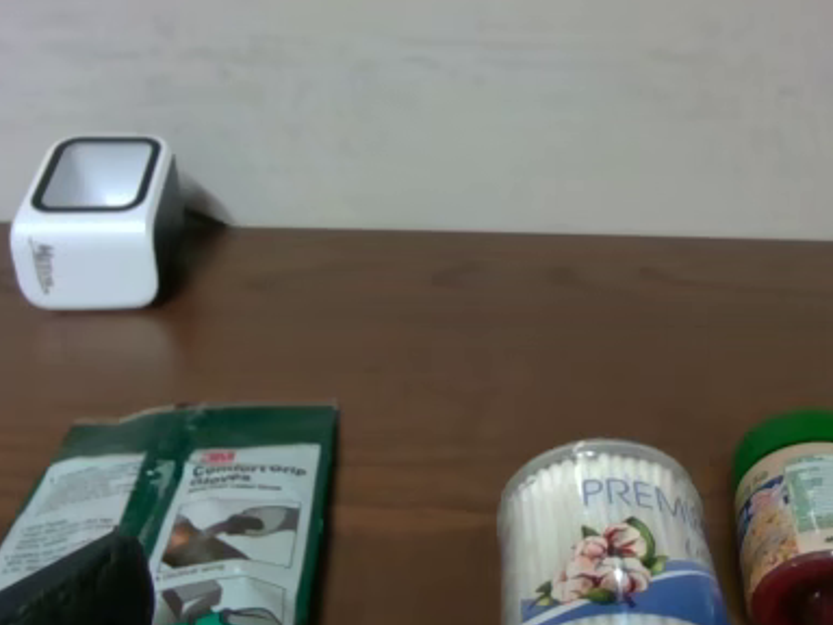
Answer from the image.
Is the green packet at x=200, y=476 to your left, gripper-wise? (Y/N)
Y
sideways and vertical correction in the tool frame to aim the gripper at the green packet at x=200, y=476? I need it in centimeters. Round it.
left: 14 centimeters, down: 12 centimeters
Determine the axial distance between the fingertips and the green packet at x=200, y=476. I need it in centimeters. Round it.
19 centimeters
